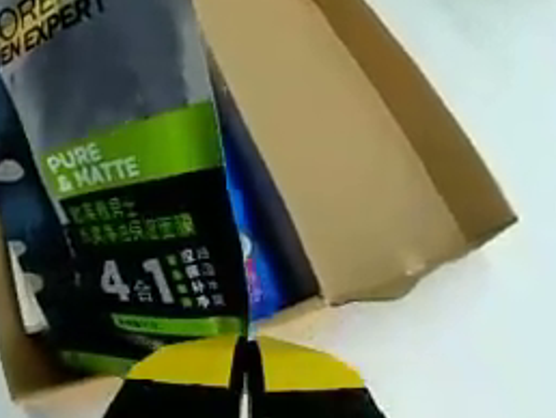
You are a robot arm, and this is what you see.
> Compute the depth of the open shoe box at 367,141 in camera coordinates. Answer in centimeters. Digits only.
30.4
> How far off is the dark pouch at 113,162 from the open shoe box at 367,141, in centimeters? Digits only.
20.7
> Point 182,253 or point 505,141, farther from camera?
point 505,141
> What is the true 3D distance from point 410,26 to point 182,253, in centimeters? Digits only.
37.6
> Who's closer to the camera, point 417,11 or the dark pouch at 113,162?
dark pouch at 113,162
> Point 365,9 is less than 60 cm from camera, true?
yes
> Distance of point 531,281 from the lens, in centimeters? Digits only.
30.9
